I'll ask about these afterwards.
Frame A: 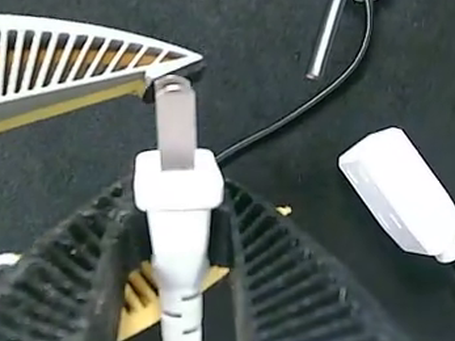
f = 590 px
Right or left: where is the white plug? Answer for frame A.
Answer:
right
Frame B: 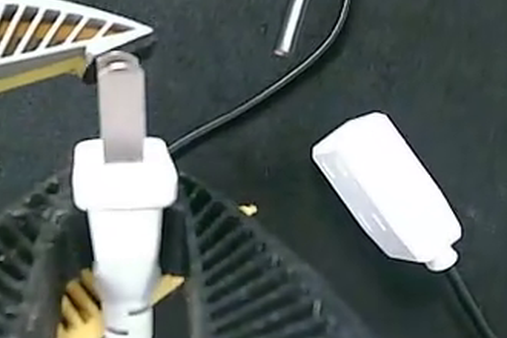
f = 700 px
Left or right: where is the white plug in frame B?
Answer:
right
